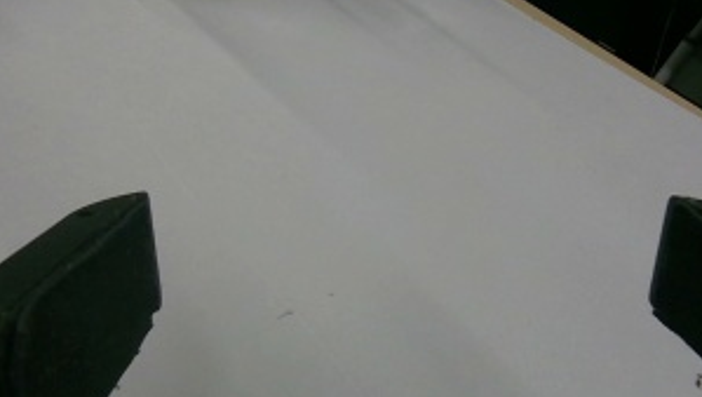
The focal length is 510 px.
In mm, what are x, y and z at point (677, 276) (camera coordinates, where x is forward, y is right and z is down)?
(84, 54, 13)

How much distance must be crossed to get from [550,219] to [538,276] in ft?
0.138

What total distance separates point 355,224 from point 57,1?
0.210 m

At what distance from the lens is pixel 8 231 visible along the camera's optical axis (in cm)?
17.4

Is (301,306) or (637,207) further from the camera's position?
(637,207)

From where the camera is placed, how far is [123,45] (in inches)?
10.41

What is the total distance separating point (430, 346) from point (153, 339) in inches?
3.70

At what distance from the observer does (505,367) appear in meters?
0.188

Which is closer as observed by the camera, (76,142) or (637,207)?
(76,142)

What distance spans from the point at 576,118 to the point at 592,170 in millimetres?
56

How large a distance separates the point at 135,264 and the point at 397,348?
0.122 metres

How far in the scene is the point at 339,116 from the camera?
27.1cm

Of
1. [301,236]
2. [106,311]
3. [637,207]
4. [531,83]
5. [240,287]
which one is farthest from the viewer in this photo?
[531,83]

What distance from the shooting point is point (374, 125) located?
0.897ft

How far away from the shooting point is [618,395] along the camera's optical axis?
0.193 metres

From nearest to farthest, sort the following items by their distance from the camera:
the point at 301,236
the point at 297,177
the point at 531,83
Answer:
the point at 301,236 < the point at 297,177 < the point at 531,83

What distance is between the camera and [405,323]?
0.625 ft

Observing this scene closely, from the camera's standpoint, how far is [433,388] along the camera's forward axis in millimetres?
174

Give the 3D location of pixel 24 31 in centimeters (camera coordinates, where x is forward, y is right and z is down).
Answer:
(25.1, -16.1, -8.3)

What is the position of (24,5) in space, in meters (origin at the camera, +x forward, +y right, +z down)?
(0.266, -0.172, -0.102)

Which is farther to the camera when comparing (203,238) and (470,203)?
(470,203)

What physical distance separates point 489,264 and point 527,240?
3.1 centimetres

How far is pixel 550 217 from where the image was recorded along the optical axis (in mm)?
258
